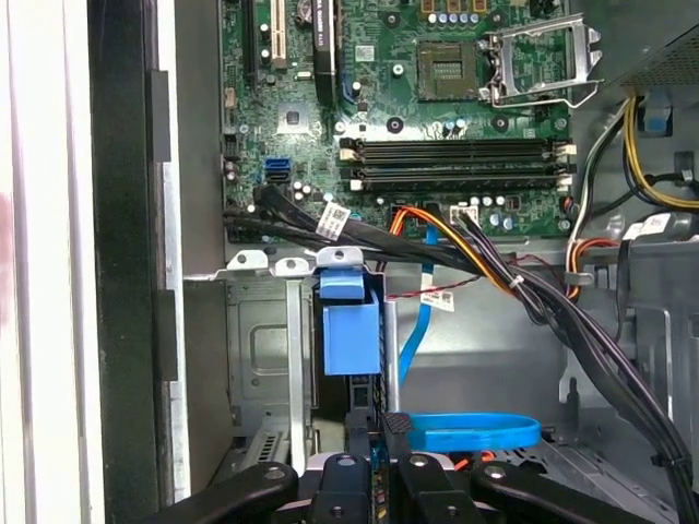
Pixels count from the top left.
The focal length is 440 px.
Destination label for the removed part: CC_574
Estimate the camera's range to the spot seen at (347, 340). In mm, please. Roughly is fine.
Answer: Close to 161 mm.
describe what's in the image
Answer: A black gripper reaches into an open computer case with a green motherboard, bundled cables and some blue plastic parts.
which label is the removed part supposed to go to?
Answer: The removed part goes to CC_574.
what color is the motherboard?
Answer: Green
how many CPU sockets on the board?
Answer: Just one
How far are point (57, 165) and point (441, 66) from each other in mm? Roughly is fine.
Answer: Best guess: 288 mm.
